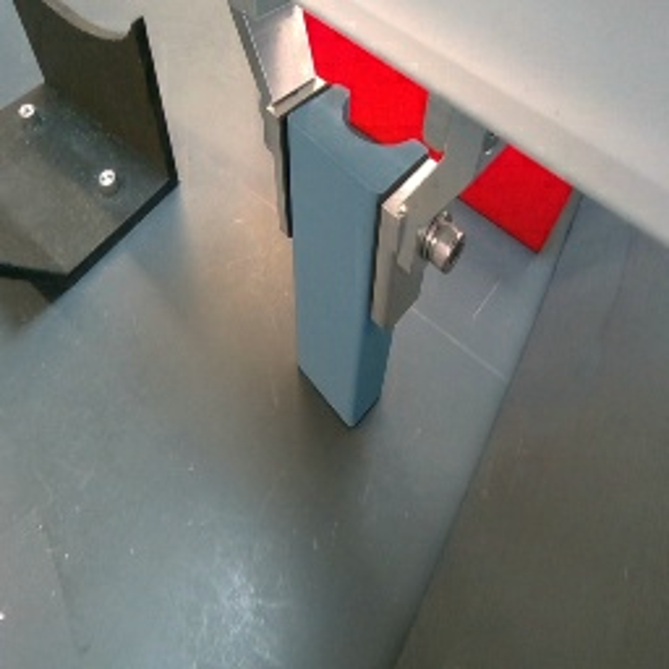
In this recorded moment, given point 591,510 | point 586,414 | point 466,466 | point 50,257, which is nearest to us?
point 591,510

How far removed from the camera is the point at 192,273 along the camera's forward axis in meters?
0.22

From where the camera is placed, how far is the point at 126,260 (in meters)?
0.22

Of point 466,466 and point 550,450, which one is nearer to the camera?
point 550,450

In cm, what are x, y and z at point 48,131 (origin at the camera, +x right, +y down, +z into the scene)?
(-17.5, -9.6, 25.4)

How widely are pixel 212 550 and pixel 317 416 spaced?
6.2cm

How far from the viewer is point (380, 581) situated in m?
0.16

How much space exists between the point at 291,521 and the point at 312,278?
77mm

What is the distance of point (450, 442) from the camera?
191 mm

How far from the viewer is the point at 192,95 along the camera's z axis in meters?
0.29

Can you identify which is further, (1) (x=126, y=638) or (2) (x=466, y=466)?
(2) (x=466, y=466)

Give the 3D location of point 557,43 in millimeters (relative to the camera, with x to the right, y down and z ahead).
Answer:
(35, -33, 62)

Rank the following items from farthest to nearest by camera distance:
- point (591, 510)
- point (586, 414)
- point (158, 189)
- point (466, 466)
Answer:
point (158, 189) > point (466, 466) > point (586, 414) > point (591, 510)

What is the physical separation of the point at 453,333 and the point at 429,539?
0.08 metres

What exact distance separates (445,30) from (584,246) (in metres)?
0.20

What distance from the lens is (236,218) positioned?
24.2cm

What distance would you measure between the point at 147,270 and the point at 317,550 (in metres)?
0.14

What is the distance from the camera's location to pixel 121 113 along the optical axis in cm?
23.5

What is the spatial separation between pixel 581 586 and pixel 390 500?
0.07m

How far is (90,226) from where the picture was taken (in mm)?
223

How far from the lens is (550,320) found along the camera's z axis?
206mm

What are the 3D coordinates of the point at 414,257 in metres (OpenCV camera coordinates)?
(0.026, -0.017, 0.119)
